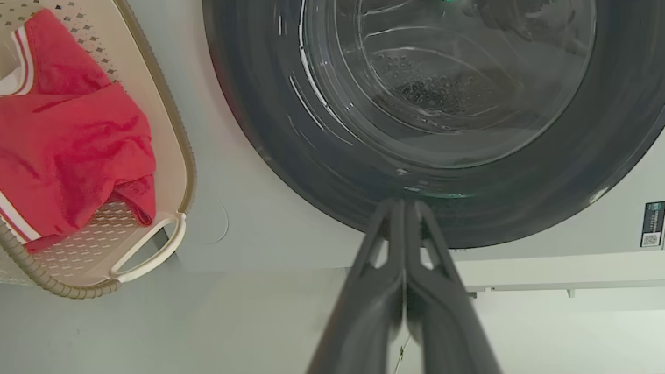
Depth estimate for pixel (1, 263), please. Answer in centimetres. No need to be exact. Reply in plain English.
About 35 cm from the camera.
Give me the direct distance from pixel (296, 321) to pixel (1, 263). Answer in centimetres. No need to be exact. Reply in plain English.
It comes to 83 cm.
Depth estimate for pixel (574, 83), please. Answer in centimetres. No need to be exact. Reply in plain English.
About 40 cm from the camera.
distance from camera to pixel (91, 212)? Answer in centimetres. No need to be exact. Reply in plain English.
It's about 46 cm away.
Which of pixel (296, 321) and pixel (26, 230) is at the greater distance from the camera? Reply in plain English.
Pixel (296, 321) is deeper.
